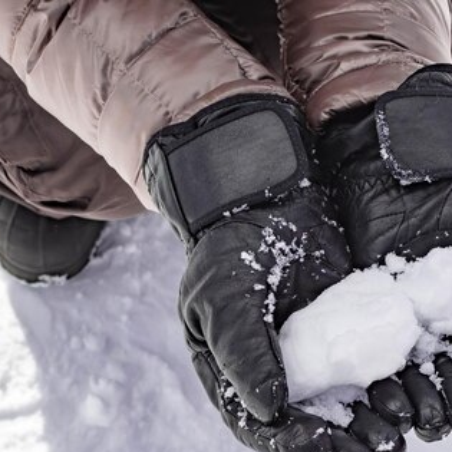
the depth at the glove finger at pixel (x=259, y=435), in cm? 81.9 cm
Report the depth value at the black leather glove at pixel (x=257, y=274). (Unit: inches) 32.9 in
